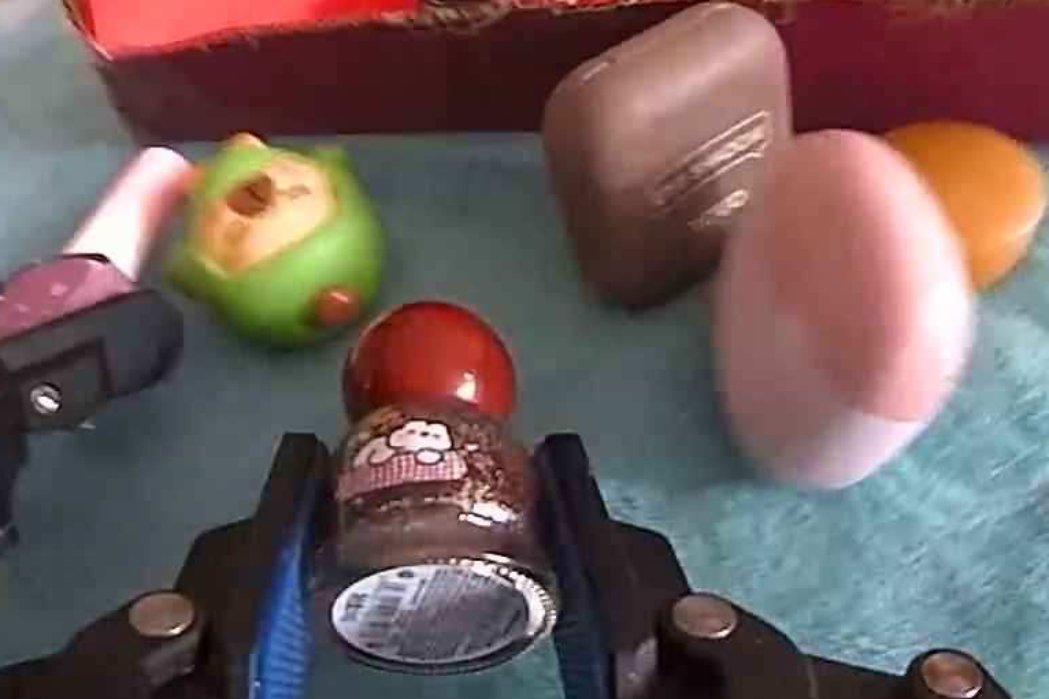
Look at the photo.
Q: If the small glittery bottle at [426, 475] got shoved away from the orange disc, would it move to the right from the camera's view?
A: no
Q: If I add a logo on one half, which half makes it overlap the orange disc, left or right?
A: right
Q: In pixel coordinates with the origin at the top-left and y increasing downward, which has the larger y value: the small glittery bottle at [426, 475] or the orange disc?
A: the small glittery bottle
